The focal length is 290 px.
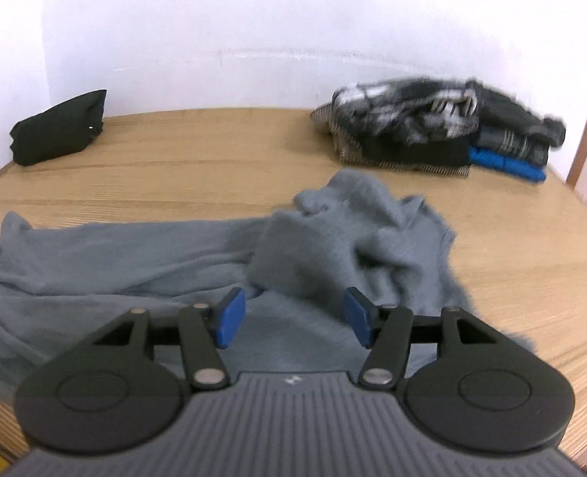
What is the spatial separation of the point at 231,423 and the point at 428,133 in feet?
1.574

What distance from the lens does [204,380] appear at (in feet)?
0.193

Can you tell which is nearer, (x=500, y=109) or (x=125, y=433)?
(x=125, y=433)

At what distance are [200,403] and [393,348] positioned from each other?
0.052 m

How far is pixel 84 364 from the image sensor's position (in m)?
0.055

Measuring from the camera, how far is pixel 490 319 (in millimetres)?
252

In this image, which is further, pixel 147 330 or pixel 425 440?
pixel 147 330

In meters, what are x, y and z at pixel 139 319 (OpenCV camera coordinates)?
(-0.052, 0.027, 0.084)

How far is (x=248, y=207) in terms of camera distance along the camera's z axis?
0.402 m

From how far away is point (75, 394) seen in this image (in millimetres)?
44

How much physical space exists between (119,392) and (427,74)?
73.4cm

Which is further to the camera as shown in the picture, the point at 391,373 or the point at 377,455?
the point at 391,373

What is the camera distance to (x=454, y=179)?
0.472 m

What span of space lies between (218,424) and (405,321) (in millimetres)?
69

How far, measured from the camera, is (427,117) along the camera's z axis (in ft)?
1.291

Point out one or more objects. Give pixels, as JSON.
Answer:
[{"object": "white wall", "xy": [251, 44]}, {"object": "wooden table", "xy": [212, 148]}, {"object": "folded black cloth", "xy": [58, 129]}]

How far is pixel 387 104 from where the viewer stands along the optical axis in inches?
15.95

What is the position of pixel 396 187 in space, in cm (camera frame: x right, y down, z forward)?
(16.4, -8.2, 43.3)
